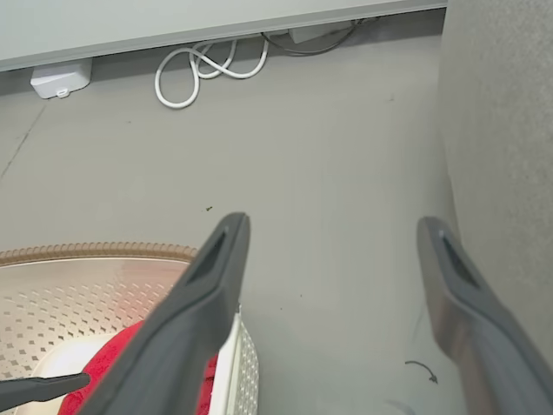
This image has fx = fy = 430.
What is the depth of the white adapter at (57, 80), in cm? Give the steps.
True size: about 10.0 cm
Edge pixels: (31, 85), (91, 75)
Size in pixels = sqrt((91 - 31)^2 + (85 - 75)^2) = 61 px
Depth = focal length * true size / size in pixels = 430 * 10.0 / 61 = 70.5 cm
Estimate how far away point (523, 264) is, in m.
0.203
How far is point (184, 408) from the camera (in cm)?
7.1
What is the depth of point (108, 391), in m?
0.063
